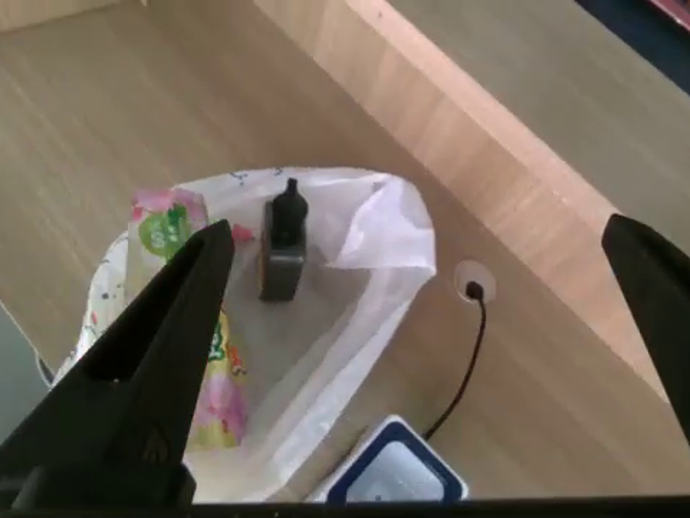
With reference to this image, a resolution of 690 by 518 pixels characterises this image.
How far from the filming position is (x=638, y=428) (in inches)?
20.14

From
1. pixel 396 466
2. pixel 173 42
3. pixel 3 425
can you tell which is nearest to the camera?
pixel 396 466

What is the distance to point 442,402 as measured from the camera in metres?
0.481

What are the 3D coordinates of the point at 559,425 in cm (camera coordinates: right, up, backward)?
(23.5, -18.2, -49.5)

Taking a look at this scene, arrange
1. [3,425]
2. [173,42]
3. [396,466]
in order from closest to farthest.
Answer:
[396,466] < [173,42] < [3,425]

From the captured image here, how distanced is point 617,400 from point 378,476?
0.981 feet

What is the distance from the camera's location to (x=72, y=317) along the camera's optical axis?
434 millimetres

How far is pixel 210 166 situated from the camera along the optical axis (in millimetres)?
534

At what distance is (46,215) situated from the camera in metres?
0.469

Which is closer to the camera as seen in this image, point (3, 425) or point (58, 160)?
point (58, 160)

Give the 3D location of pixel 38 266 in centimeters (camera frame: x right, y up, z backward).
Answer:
(-27.9, -0.7, -44.7)

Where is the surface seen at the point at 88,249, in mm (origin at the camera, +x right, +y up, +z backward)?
(-243, 9, -463)

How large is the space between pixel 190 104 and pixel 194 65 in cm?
6.4

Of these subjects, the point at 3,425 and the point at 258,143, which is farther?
the point at 3,425

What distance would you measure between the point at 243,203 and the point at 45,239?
188mm

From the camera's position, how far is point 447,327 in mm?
516

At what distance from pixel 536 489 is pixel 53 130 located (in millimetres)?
623

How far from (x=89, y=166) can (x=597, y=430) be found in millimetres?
614

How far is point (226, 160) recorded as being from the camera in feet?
1.775

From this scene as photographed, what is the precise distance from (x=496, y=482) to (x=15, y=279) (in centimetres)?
49.1

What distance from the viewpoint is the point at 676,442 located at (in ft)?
1.688

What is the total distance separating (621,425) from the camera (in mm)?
509
